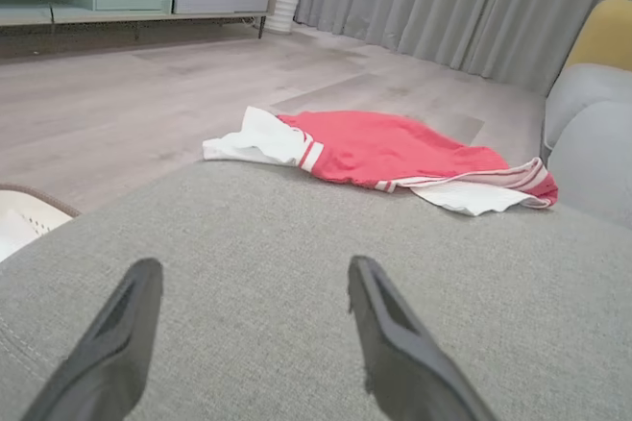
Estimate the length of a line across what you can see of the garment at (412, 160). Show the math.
True span ~ 32.7 cm
Endpoints: (242, 124), (557, 191)
Span in pixels = sqrt((557 - 242)**2 + (191 - 124)**2) = 322 px
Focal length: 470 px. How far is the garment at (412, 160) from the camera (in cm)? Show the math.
Distance from the camera = focal length * true span / span in pixels = 470 * 32.7 / 322 = 47.7 cm
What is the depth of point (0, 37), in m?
1.98
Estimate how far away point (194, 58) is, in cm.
230.8
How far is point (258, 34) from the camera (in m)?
3.16
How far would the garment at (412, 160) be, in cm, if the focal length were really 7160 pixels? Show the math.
Distance from the camera = focal length * true span / span in pixels = 7160 * 32.7 / 322 = 727.1 cm
